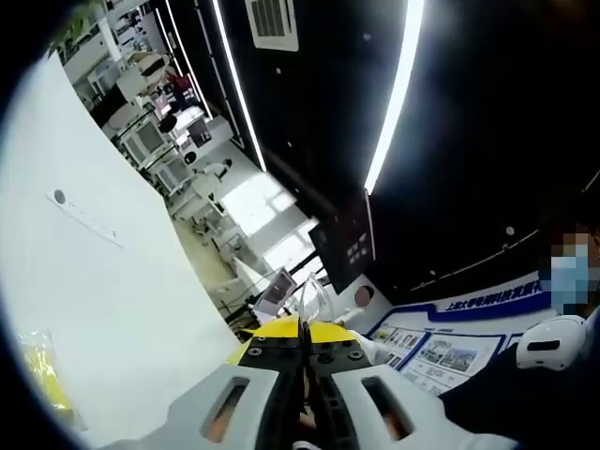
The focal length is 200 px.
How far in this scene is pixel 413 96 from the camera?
4.596ft

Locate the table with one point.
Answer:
(141, 309)

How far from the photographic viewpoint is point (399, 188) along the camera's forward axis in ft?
7.899

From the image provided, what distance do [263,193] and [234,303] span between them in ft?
11.467

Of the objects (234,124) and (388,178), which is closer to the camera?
(388,178)

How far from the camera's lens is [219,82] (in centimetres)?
417.7

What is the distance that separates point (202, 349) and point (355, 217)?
82.1 centimetres

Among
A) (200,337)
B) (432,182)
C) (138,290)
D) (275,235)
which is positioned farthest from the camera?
(275,235)

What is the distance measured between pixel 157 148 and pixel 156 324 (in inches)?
92.50

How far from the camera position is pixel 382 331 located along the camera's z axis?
3368 millimetres

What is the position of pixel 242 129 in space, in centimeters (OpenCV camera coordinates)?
(-186.9, -292.4, 540.3)

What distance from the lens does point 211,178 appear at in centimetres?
327.8

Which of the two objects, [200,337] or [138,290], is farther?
[200,337]

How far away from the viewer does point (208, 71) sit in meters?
4.236

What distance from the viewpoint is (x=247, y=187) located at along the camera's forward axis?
5.623 m

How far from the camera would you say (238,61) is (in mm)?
2855

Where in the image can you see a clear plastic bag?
(312,298)

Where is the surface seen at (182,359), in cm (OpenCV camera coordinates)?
(-27.7, 30.8, 31.4)

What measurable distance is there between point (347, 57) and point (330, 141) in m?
1.470
